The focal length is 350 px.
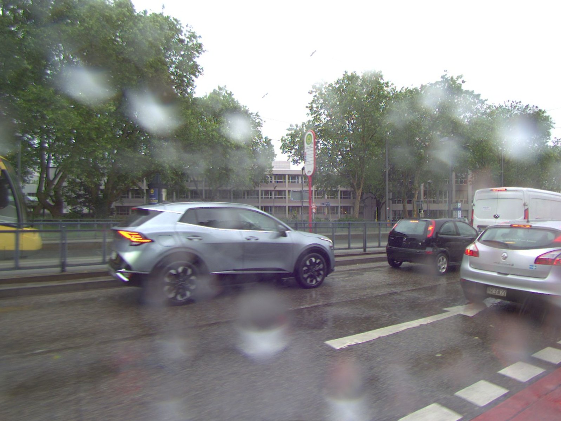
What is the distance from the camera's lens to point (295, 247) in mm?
6817

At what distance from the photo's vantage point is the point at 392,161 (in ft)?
210

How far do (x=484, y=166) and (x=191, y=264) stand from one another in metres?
58.6

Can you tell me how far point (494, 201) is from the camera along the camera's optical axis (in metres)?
11.9

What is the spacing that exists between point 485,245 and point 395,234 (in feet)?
13.0

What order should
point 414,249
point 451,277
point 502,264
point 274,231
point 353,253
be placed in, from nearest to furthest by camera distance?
1. point 502,264
2. point 451,277
3. point 274,231
4. point 414,249
5. point 353,253

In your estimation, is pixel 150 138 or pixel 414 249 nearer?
pixel 414 249

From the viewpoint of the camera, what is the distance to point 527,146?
53.6 metres

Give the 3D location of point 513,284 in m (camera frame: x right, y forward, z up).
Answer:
(3.32, 4.74, -1.01)

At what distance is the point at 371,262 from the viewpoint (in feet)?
32.6

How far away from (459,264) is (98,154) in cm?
2451

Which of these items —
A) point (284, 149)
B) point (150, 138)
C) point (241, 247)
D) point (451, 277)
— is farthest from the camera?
point (284, 149)

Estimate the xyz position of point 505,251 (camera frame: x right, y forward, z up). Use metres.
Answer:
(3.32, 4.93, -0.58)

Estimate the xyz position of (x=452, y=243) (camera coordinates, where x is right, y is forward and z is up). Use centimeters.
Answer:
(288, 565, -54)

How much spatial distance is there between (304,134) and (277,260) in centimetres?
543

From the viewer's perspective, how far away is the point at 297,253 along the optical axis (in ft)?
22.2

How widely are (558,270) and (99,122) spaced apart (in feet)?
93.4

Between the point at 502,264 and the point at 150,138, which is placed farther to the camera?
the point at 150,138

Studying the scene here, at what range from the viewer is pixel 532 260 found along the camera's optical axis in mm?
4712

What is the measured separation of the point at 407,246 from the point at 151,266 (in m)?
6.29

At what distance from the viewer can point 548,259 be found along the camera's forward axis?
4.56 meters

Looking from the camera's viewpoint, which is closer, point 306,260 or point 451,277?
point 451,277

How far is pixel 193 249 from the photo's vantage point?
5717 millimetres
